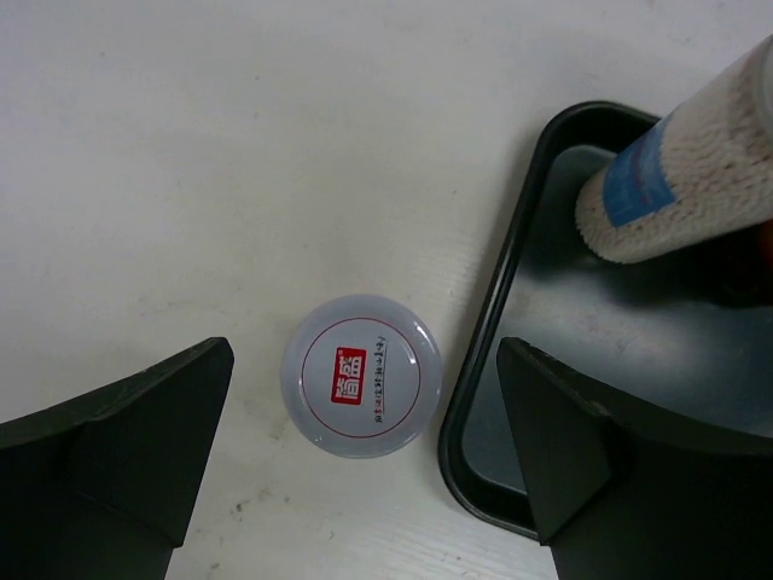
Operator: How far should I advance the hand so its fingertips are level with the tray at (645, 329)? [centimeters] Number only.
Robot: 8
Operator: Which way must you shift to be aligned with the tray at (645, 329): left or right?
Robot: right
